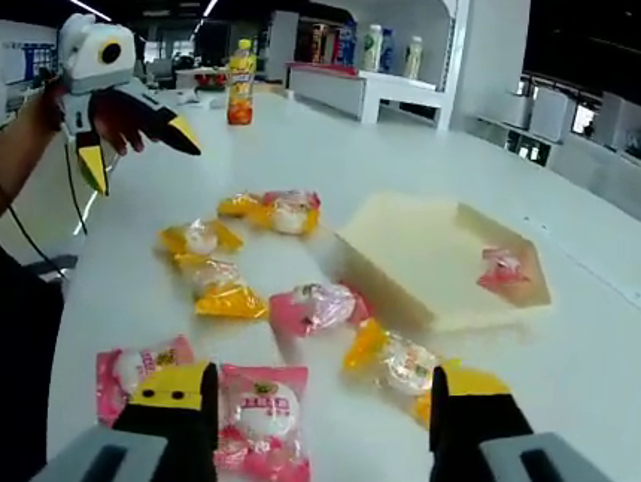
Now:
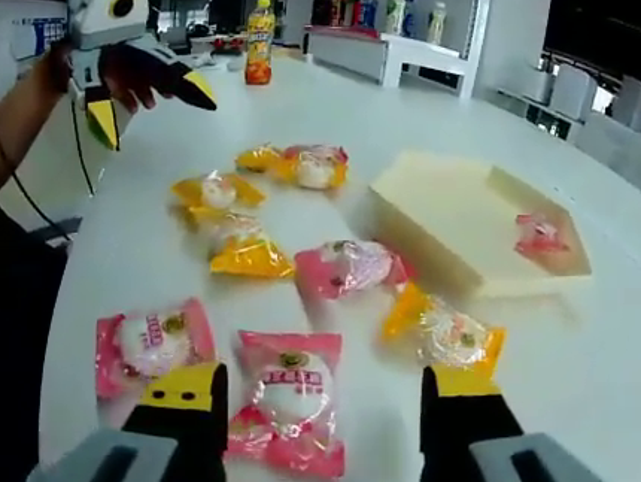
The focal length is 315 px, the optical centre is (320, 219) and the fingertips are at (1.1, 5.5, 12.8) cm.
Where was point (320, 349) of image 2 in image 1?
[288, 379]
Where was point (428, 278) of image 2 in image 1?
[388, 316]
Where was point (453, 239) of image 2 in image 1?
[413, 279]
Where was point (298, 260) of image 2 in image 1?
[272, 302]
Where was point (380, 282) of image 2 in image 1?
[345, 321]
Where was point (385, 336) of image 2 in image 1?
[346, 368]
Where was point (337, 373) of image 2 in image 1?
[303, 400]
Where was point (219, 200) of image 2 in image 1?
[202, 247]
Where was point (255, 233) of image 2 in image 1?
[233, 279]
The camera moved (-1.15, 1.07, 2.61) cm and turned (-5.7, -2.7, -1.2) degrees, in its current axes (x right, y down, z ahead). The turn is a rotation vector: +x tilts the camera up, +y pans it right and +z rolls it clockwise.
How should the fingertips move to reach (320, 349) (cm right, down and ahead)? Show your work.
Same point in image 1: (288, 379)
Lens distortion: too large to triangulate
Depth ≈ 13.8 cm
Right of the camera ≈ 0.0 cm
Down from the camera ≈ 6.1 cm
From the fingertips = (right, down, depth) - fingertips = (0.0, 6.1, 13.8) - (1.1, 5.5, 12.8) = (-1.1, 0.6, 1.0) cm
Between the fingers? maybe
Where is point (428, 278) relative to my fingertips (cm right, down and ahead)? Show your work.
Same point in image 1: (388, 316)
Lens distortion: too large to triangulate
Depth ≈ 20.3 cm
Right of the camera ≈ 7.4 cm
Down from the camera ≈ 4.0 cm
From the fingertips = (right, down, depth) - fingertips = (7.4, 4.0, 20.3) - (1.1, 5.5, 12.8) = (6.3, -1.5, 7.5) cm
Between the fingers? no
